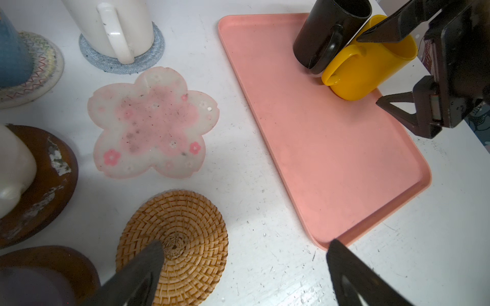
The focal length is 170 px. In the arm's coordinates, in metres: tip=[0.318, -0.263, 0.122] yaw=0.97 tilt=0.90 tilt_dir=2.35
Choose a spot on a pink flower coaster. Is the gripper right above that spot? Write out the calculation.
Pink flower coaster: pixel (154, 124)
Spot straight below the gripper: (218, 239)
Gap right in the image ≈ -0.088 m
Gap up in the image ≈ 0.124 m
Image right, in the arm's axes = (cos(yaw), sin(yaw)) = (cos(0.97), sin(0.97)) = (0.565, 0.825)
Image up, in the arm's axes = (-sin(yaw), cos(yaw)) = (-0.825, 0.565)
Move = gap right * image right + gap up * image up = -0.088 * (0.565, 0.825) + 0.124 * (-0.825, 0.565) = (-0.152, -0.003) m
Goal = tip + move = (0.318, -0.263) + (-0.152, -0.003) = (0.166, -0.266) m
Distance to move = sqrt((-0.152)^2 + (-0.003)^2) = 0.152 m
Lined up (within 0.02 m)? 0.152 >= 0.02, so no
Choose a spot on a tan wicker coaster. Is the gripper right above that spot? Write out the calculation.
Tan wicker coaster: pixel (185, 238)
Spot straight below the gripper: (218, 239)
Gap right in the image ≈ -0.034 m
Gap up in the image ≈ 0.001 m
Image right, in the arm's axes = (cos(yaw), sin(yaw)) = (cos(0.97), sin(0.97)) = (0.565, 0.825)
Image up, in the arm's axes = (-sin(yaw), cos(yaw)) = (-0.825, 0.565)
Move = gap right * image right + gap up * image up = -0.034 * (0.565, 0.825) + 0.001 * (-0.825, 0.565) = (-0.020, -0.027) m
Goal = tip + move = (0.318, -0.263) + (-0.020, -0.027) = (0.298, -0.290) m
Distance to move = sqrt((-0.020)^2 + (-0.027)^2) = 0.034 m
Lined up (within 0.02 m)? 0.034 >= 0.02, so no
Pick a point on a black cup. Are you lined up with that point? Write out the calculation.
Black cup: pixel (323, 34)
Spot straight below the gripper: (218, 239)
Gap right in the image ≈ 0.142 m
Gap up in the image ≈ 0.269 m
Image right, in the arm's axes = (cos(yaw), sin(yaw)) = (cos(0.97), sin(0.97)) = (0.565, 0.825)
Image up, in the arm's axes = (-sin(yaw), cos(yaw)) = (-0.825, 0.565)
Move = gap right * image right + gap up * image up = 0.142 * (0.565, 0.825) + 0.269 * (-0.825, 0.565) = (-0.142, 0.269) m
Goal = tip + move = (0.318, -0.263) + (-0.142, 0.269) = (0.176, 0.006) m
Distance to move = sqrt((-0.142)^2 + 0.269^2) = 0.304 m
Lined up (within 0.02 m)? 0.304 >= 0.02, so no
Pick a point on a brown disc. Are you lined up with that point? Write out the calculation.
Brown disc: pixel (53, 180)
Spot straight below the gripper: (218, 239)
Gap right in the image ≈ -0.162 m
Gap up in the image ≈ 0.051 m
Image right, in the arm's axes = (cos(yaw), sin(yaw)) = (cos(0.97), sin(0.97)) = (0.565, 0.825)
Image up, in the arm's axes = (-sin(yaw), cos(yaw)) = (-0.825, 0.565)
Move = gap right * image right + gap up * image up = -0.162 * (0.565, 0.825) + 0.051 * (-0.825, 0.565) = (-0.134, -0.105) m
Goal = tip + move = (0.318, -0.263) + (-0.134, -0.105) = (0.184, -0.368) m
Distance to move = sqrt((-0.134)^2 + (-0.105)^2) = 0.170 m
Lined up (within 0.02 m)? 0.170 >= 0.02, so no
